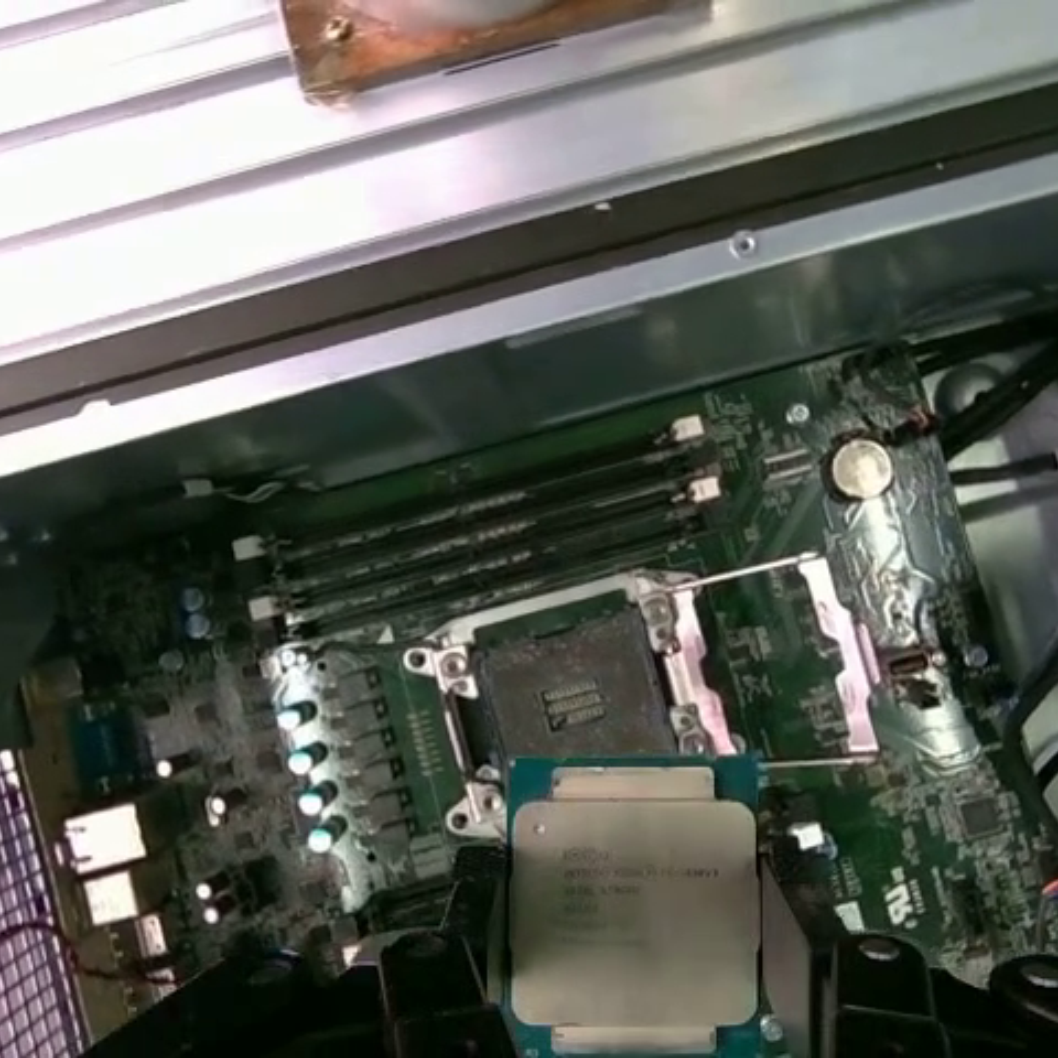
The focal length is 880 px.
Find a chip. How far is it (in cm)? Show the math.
Position in the image: (574, 693)
Opposite edges: (495, 723), (658, 679)
Size in pixels = sqrt((658 - 495)^2 + (723 - 679)^2) = 169 px
True size: about 5.6 cm
Depth = focal length * true size / size in pixels = 880 * 5.6 / 169 = 29.2 cm
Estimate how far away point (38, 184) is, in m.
0.32
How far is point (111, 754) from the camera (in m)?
0.29
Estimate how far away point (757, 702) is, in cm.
29.3
